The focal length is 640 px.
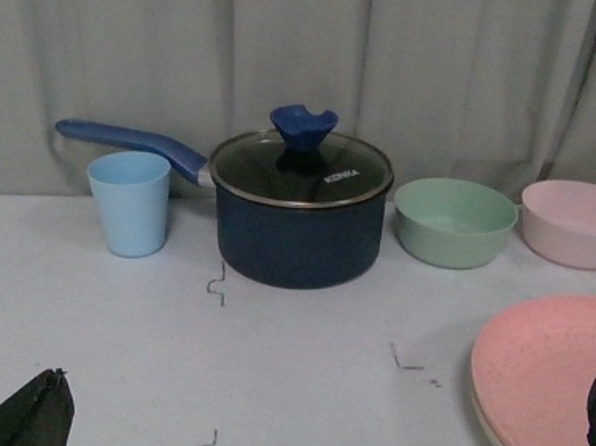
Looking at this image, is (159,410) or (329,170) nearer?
(159,410)

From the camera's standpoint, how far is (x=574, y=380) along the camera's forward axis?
1.546 feet

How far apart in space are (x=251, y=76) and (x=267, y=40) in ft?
0.127

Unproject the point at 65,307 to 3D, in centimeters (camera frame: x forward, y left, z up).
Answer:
(53.3, 20.0, -7.3)

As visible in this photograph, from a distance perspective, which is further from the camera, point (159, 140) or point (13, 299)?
point (159, 140)

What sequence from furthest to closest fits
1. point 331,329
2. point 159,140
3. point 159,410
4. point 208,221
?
point 208,221 > point 159,140 > point 331,329 > point 159,410

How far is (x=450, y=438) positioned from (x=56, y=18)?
0.494m

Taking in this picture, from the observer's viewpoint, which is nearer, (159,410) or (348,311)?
(159,410)

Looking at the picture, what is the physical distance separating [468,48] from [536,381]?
1.032 ft

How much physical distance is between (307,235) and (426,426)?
7.14 inches

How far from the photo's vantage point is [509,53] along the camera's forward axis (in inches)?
25.04

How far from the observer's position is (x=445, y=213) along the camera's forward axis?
0.682 m

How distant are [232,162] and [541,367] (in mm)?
307

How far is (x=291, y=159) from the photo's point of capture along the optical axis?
58.0cm

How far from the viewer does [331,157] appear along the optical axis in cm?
59.1

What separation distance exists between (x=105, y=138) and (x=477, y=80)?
373 millimetres

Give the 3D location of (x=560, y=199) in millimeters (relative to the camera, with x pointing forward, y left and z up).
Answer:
(691, -278, 25)

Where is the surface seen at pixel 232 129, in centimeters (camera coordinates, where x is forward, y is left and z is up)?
(65.0, 6.7, 9.5)

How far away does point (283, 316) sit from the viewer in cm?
53.7

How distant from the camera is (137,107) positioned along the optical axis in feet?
2.061

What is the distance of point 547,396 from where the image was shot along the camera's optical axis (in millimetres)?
454

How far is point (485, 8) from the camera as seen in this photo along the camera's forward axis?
60.3 centimetres

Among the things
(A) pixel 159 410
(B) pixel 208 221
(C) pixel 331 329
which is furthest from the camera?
(B) pixel 208 221
